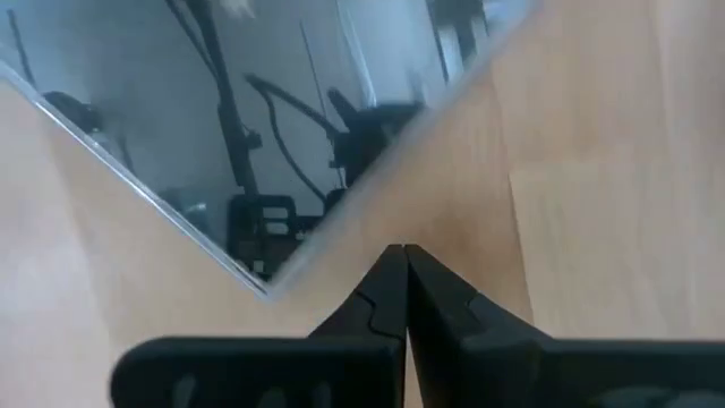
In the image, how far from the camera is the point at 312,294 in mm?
120

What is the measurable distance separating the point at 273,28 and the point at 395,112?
4.5 centimetres

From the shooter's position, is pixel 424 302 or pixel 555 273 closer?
pixel 424 302

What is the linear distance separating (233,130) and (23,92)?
69mm

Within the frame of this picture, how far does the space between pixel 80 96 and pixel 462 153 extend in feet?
0.40

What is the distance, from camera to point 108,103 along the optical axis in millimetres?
115

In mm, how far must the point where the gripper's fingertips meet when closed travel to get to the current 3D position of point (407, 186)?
25

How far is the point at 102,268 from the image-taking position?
0.397 feet

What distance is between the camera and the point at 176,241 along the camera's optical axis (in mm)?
119

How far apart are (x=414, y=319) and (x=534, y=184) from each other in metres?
0.06

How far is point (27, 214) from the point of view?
0.394 feet

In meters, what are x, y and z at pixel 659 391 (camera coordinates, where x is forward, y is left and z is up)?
(0.035, -0.029, -0.018)

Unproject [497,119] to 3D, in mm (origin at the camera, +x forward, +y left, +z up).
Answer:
(113, -42, 25)

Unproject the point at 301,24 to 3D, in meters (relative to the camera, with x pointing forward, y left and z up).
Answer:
(0.111, 0.018, 0.054)

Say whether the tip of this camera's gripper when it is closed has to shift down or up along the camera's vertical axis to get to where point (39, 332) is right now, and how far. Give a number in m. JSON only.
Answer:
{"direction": "down", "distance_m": 0.026}

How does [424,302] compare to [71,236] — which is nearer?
[424,302]

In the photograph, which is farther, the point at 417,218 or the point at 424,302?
the point at 417,218

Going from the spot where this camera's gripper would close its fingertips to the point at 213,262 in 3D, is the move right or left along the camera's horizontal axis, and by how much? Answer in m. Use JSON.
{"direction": "left", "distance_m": 0.059}

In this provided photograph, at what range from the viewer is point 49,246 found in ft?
0.40

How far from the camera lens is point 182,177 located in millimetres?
116

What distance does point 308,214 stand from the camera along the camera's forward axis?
0.383 ft

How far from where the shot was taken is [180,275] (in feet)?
0.40

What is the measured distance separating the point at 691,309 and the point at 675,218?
3.1cm

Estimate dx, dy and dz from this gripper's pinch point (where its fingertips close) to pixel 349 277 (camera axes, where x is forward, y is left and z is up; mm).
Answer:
(10, 14, -6)

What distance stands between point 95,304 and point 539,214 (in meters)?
0.15
